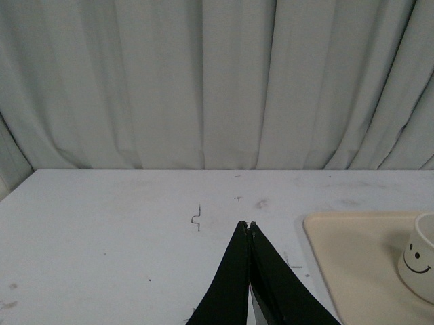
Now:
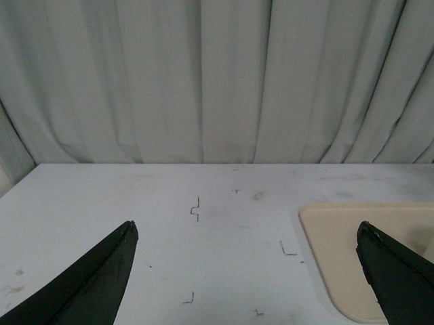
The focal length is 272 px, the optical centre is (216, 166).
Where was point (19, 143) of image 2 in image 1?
[15, 148]
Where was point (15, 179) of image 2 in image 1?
[11, 185]
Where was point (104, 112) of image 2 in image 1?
[103, 117]
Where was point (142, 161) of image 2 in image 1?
[142, 167]
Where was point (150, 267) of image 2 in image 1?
[149, 280]
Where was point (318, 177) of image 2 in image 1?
[322, 184]
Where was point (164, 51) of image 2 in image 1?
[164, 54]
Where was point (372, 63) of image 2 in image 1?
[379, 68]
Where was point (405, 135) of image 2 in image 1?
[412, 141]
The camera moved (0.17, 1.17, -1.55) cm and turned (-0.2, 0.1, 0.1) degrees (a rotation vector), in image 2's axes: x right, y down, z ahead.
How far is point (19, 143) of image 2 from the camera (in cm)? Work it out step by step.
Same point in image 1: (15, 148)
Lens distortion: small
With the camera's turn undone = (15, 148) rotated by (0.2, -0.1, -0.1) degrees = (14, 147)
Parallax in x = 14 - 19 = -5 px, too small to triangulate
Depth ~ 58.7 cm
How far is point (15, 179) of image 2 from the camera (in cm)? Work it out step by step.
Same point in image 1: (11, 185)
Lens distortion: small
With the camera's turn undone = (11, 185) rotated by (0.2, -0.1, -0.1) degrees = (10, 184)
Parallax in x = 10 - 15 = -5 px, too small to triangulate
Depth ~ 57.7 cm
